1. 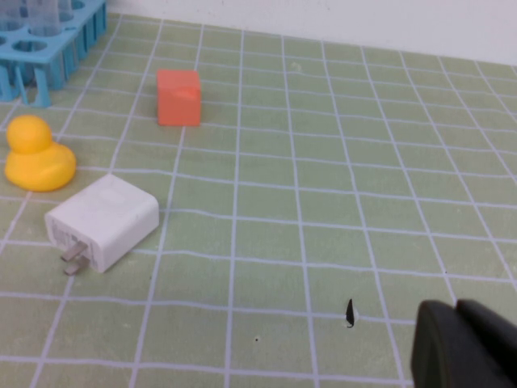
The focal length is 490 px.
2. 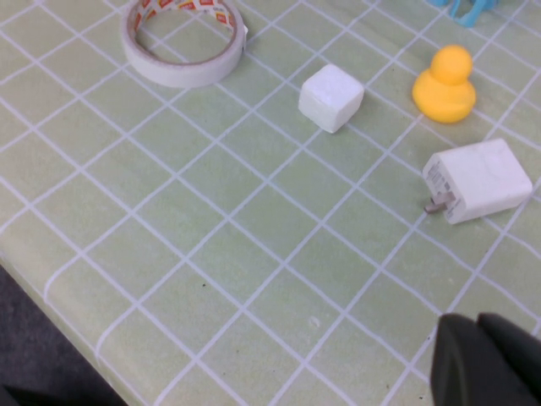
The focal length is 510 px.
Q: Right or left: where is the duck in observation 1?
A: left
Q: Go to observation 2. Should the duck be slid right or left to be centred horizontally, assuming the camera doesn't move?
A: left
